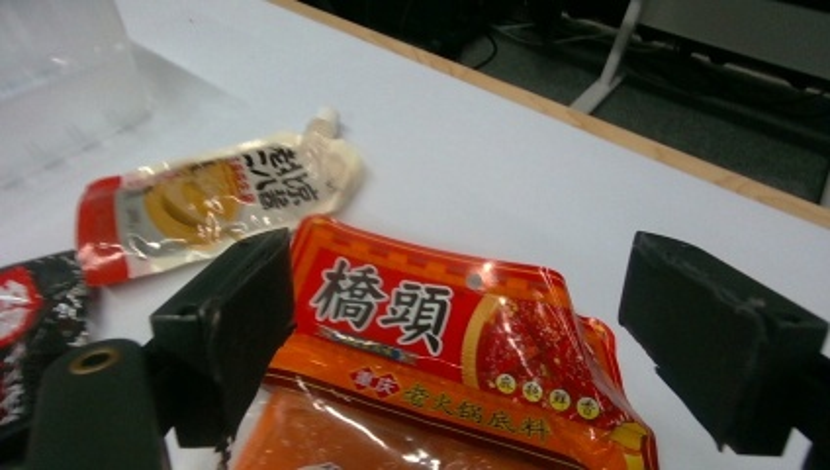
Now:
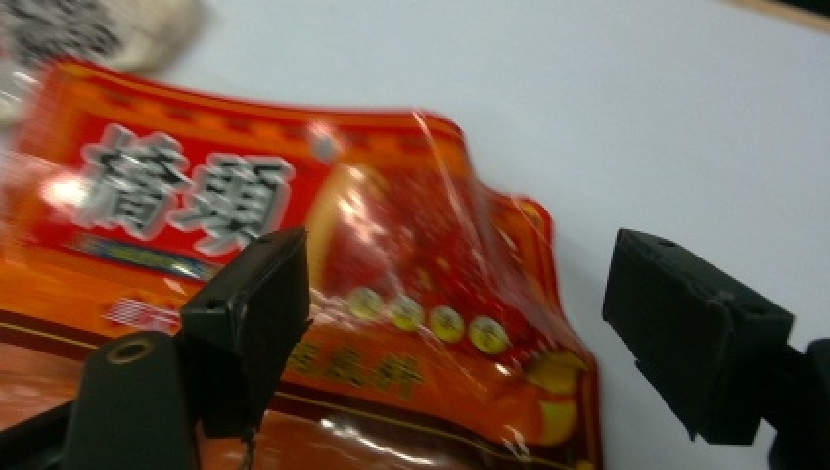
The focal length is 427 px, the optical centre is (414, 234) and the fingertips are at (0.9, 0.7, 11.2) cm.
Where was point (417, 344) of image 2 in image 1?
[543, 411]
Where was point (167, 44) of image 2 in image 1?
[347, 196]
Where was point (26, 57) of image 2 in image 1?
[264, 203]
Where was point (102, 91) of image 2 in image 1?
[333, 234]
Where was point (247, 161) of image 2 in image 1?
[426, 287]
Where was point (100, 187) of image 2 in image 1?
[333, 297]
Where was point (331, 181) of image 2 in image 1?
[482, 304]
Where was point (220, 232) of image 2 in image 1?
[408, 330]
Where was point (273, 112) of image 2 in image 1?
[441, 256]
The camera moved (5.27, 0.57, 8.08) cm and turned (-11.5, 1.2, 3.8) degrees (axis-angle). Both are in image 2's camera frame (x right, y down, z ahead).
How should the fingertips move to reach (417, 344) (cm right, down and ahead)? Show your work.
In image 1: (543, 411)
Lens distortion: small
With the camera's turn undone = (543, 411) rotated by (11.5, -1.2, -3.8) degrees = (534, 309)
Shift in x = 534 - 417 = 117 px
Pixels from centre = 534 - 414 = 120 px
Depth = (focal length · move right - pixels from centre · move ahead) / shift = (427 · 5.27 - 120 · 8.08) / 117 = (2250.29 - 969.6) / 117 = 1280.69 / 117 = 10.9 cm
Right of the camera = (x - centre x) · depth / focal length = (417 - 414) · 10.9 / 427 = 0.1 cm
Down from the camera = (y - centre y) · depth / focal length = (344 - 234) · 10.9 / 427 = 2.8 cm
From the fingertips = (right, down, depth) - fingertips = (0.1, 2.8, 10.9) - (0.9, 0.7, 11.2) = (-0.8, 2.1, -0.3) cm
Between the fingers? no
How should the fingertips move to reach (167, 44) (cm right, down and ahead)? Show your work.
In image 1: (347, 196)
Lens distortion: small
With the camera's turn undone = (347, 196) rotated by (11.5, -1.2, -3.8) degrees = (330, 112)
Shift in x = 330 - 167 = 163 px
Pixels from centre = 330 - 414 = -84 px
Depth = (focal length · move right - pixels from centre · move ahead) / shift = (427 · 5.27 - (-84) · 8.08) / 163 = (2250.29 - (-678.72)) / 163 = 2929.01 / 163 = 18.0 cm
Right of the camera = (x - centre x) · depth / focal length = (167 - 414) · 18.0 / 427 = -10.4 cm
Down from the camera = (y - centre y) · depth / focal length = (44 - 234) · 18.0 / 427 = -8.0 cm
From the fingertips = (right, down, depth) - fingertips = (-10.4, -8.0, 18.0) - (0.9, 0.7, 11.2) = (-11.3, -8.7, 6.8) cm
Between the fingers? no
